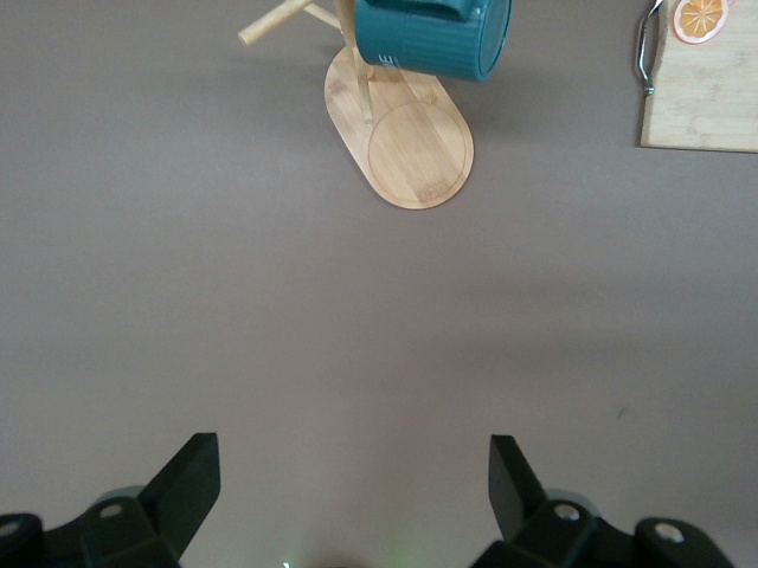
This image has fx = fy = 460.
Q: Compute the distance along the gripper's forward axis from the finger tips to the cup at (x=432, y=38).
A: About 17.8 cm
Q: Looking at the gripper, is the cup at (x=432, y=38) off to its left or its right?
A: Right
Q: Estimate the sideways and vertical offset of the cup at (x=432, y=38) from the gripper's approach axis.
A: Right: 4.5 cm, up: 22.4 cm
